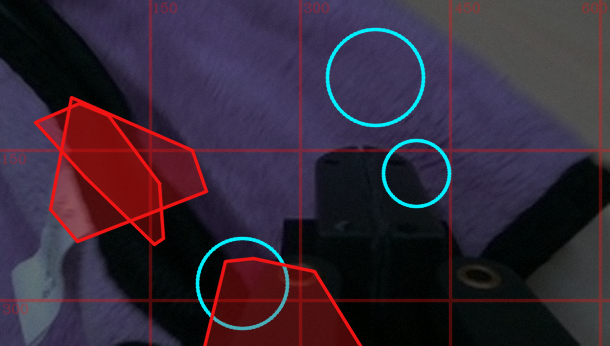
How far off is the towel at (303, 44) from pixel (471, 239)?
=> Approximately 7.7 centimetres
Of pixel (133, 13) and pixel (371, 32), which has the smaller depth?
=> Pixel (371, 32)
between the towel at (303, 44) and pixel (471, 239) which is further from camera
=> The towel at (303, 44)
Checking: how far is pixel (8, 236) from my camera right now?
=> Approximately 12.9 centimetres
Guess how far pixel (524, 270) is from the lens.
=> Approximately 9.0 centimetres
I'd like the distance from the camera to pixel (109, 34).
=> Approximately 16.7 centimetres
